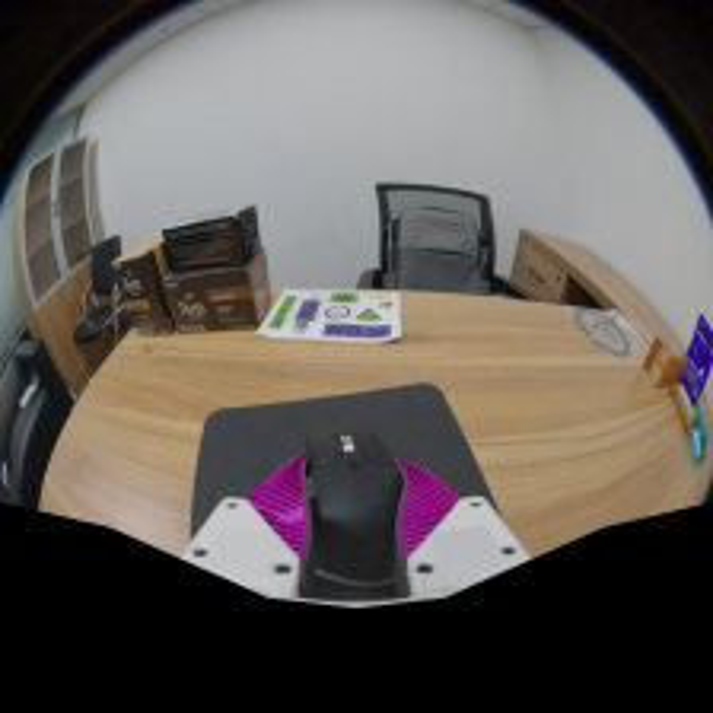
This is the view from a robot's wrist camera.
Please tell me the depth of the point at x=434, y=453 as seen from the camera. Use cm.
23.7 cm
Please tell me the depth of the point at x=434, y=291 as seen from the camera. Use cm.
78.3 cm
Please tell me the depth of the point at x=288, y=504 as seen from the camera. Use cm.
9.7 cm
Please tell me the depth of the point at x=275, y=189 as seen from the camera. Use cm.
127.6 cm
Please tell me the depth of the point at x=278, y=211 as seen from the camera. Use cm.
136.1 cm
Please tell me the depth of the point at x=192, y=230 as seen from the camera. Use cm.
29.7 cm
